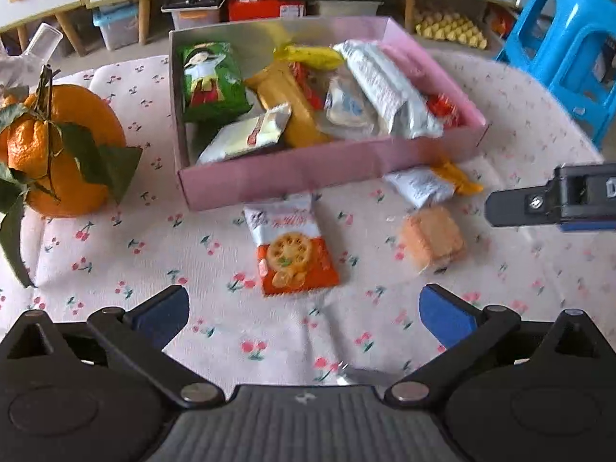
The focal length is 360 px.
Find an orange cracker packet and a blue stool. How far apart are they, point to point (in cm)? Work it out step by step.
Orange cracker packet: pixel (295, 257), depth ≈ 22.4 cm
Blue stool: pixel (580, 41), depth ≈ 64.2 cm
Gap across the image ≈ 85.4 cm
Depth gap = 64.2 - 22.4 = 41.8 cm
Total distance = √(gap across the image² + depth gap²) = √(85.4² + 41.8²) = 95.1 cm
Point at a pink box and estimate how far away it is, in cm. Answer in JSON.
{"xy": [287, 176], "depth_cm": 24.7}
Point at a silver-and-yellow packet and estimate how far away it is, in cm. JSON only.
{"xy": [427, 183], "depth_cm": 25.9}
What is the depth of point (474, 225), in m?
0.265
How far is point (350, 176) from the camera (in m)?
0.270
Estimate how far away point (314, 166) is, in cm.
24.8
